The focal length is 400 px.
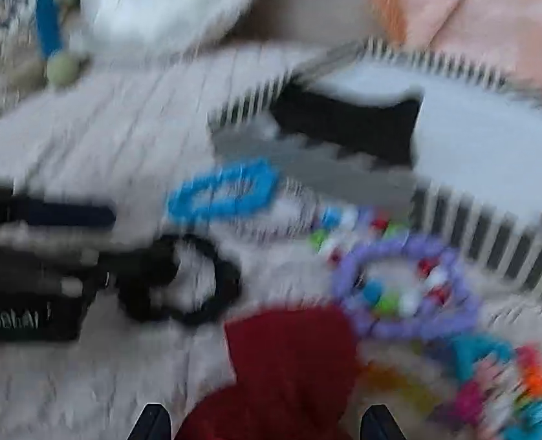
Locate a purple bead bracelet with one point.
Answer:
(409,287)

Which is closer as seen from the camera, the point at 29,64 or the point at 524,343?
the point at 524,343

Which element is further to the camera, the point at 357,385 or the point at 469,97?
the point at 469,97

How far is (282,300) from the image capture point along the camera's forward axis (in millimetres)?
181

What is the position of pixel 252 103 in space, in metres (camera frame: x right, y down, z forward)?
(-0.013, -0.089, 0.292)

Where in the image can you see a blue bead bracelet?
[222,190]

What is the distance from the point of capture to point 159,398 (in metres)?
0.144

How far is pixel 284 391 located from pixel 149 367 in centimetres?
6.8

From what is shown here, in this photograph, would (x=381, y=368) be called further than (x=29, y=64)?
No

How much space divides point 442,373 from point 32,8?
2.710ft

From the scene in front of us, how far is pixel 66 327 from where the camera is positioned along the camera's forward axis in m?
0.110

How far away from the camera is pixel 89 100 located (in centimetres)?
48.1

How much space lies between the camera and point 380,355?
0.148m

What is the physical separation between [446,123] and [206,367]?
269 millimetres

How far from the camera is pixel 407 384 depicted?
0.441 feet

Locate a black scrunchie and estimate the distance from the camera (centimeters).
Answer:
[184, 287], 19.3 centimeters

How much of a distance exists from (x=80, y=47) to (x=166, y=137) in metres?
0.455

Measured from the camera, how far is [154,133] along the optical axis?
35.5 cm

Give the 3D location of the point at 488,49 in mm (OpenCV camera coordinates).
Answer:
(240, -207, 376)

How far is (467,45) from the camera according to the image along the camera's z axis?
395 mm
